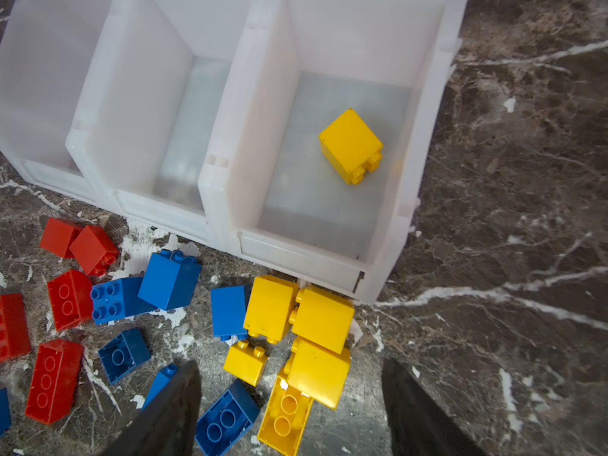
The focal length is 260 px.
### is the camera less than 10 centimeters away from the containers at (x=254, y=118)
Yes or no?
no

### How far from the camera would you say the squarish yellow lego at (x=350, y=145) is?
19.4 centimeters

### i need the depth for the surface at (x=581, y=269)
19.4 centimeters

### Given 42 centimeters, is the surface at (x=472, y=357) nearer the camera than that? Yes or no?
yes

### Could you estimate how far the loose yellow legos at (x=317, y=371) is from the camera?
18.4 centimeters

